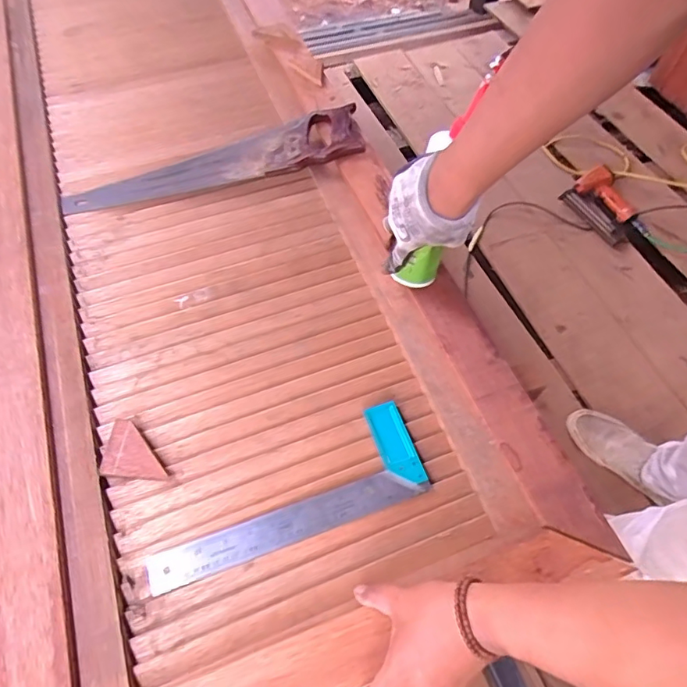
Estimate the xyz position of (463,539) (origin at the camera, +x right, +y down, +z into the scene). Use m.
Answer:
(0.128, 0.210, 0.535)

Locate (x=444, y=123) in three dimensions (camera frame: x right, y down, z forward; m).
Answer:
(0.360, -0.782, 1.779)

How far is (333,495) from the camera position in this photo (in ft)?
1.789

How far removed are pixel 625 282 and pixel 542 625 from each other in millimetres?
1221

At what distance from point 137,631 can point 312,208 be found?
1.915ft

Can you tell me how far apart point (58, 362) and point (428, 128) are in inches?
59.58

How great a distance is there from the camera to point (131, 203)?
0.729 meters

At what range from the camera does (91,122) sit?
782mm

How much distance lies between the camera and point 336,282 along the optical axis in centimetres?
69.9

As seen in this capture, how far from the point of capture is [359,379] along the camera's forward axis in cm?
62.6

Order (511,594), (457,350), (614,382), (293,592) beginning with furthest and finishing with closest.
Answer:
(614,382), (457,350), (293,592), (511,594)

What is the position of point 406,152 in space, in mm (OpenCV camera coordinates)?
(207, -630, 1649)

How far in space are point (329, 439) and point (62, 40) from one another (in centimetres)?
82.7

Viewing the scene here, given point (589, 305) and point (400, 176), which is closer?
point (400, 176)

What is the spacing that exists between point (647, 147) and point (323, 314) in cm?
143.8

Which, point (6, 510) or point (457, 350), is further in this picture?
point (457, 350)

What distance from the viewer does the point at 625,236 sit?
4.605 feet

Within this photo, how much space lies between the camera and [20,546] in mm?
488

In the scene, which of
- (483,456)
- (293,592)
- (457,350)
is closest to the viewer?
(293,592)

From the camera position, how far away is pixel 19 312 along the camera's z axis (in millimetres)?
608

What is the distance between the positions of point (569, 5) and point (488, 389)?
38.2cm

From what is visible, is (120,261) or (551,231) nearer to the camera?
(120,261)

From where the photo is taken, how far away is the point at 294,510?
1.753 ft
